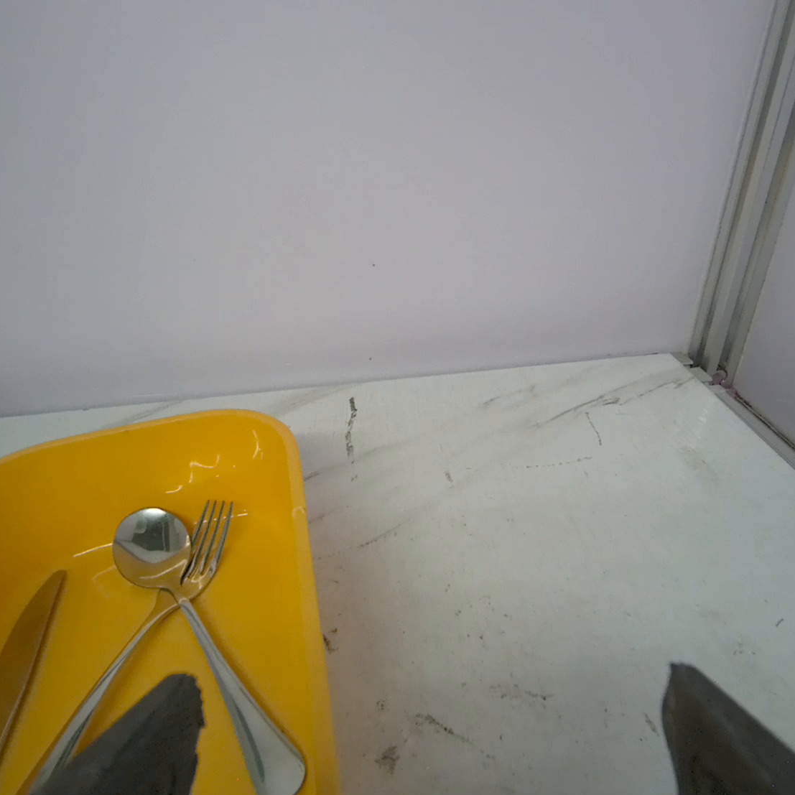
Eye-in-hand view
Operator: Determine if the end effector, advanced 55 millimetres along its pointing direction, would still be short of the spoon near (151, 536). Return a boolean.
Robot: True
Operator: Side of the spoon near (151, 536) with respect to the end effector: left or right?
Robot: Left
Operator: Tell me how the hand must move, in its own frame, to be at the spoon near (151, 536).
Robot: Left: 137 millimetres, down: 75 millimetres, forward: 136 millimetres
